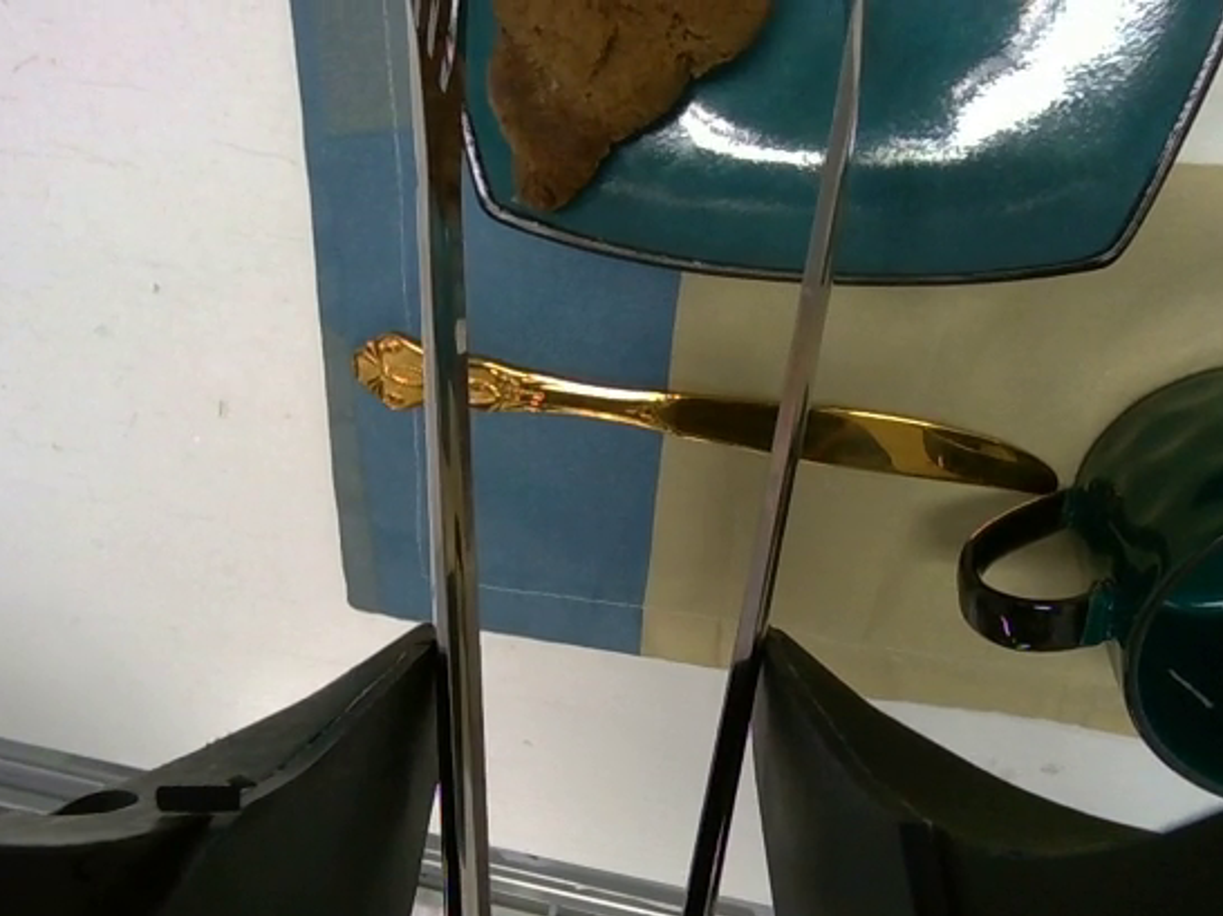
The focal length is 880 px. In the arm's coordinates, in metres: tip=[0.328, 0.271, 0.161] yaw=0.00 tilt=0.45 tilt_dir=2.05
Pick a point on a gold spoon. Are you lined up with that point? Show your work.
Gold spoon: at (704, 413)
Where the gripper would land: (718, 395)
Gap right in the image: about -0.004 m
Gap up in the image: about -0.006 m
Image right, in the arm's axes = (cos(yaw), sin(yaw)) = (cos(0.00), sin(0.00)) = (1.000, 0.000)
Image up, in the arm's axes = (-sin(yaw), cos(yaw)) = (0.000, 1.000)
Move = gap right * image right + gap up * image up = -0.004 * (1.000, 0.000) + (-0.006) * (0.000, 1.000) = (-0.004, -0.006) m
New position = tip + move = (0.328, 0.271) + (-0.004, -0.006) = (0.324, 0.265) m
Distance to move = sqrt((-0.004)^2 + (-0.006)^2) = 0.007 m
Lined up (within 0.02 m)? 0.007 < 0.02, so yes
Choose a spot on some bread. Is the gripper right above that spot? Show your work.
Bread: at (594, 77)
Where the gripper would land: (718, 395)
Gap right in the image: about -0.025 m
Gap up in the image: about 0.087 m
Image right, in the arm's axes = (cos(yaw), sin(yaw)) = (cos(0.00), sin(0.00)) = (1.000, 0.000)
Image up, in the arm's axes = (-sin(yaw), cos(yaw)) = (0.000, 1.000)
Move = gap right * image right + gap up * image up = -0.025 * (1.000, 0.000) + 0.087 * (0.000, 1.000) = (-0.025, 0.087) m
New position = tip + move = (0.328, 0.271) + (-0.025, 0.087) = (0.303, 0.358) m
Distance to move = sqrt((-0.025)^2 + 0.087^2) = 0.091 m
Lined up (within 0.02 m)? 0.091 >= 0.02, so no
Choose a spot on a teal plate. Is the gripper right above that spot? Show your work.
Teal plate: at (995, 157)
Where the gripper would land: (718, 395)
Gap right in the image: about 0.067 m
Gap up in the image: about 0.071 m
Image right, in the arm's axes = (cos(yaw), sin(yaw)) = (cos(0.00), sin(0.00)) = (1.000, 0.000)
Image up, in the arm's axes = (-sin(yaw), cos(yaw)) = (0.000, 1.000)
Move = gap right * image right + gap up * image up = 0.067 * (1.000, 0.000) + 0.071 * (0.000, 1.000) = (0.067, 0.071) m
New position = tip + move = (0.328, 0.271) + (0.067, 0.071) = (0.395, 0.342) m
Distance to move = sqrt(0.067^2 + 0.071^2) = 0.098 m
Lined up (within 0.02 m)? 0.098 >= 0.02, so no
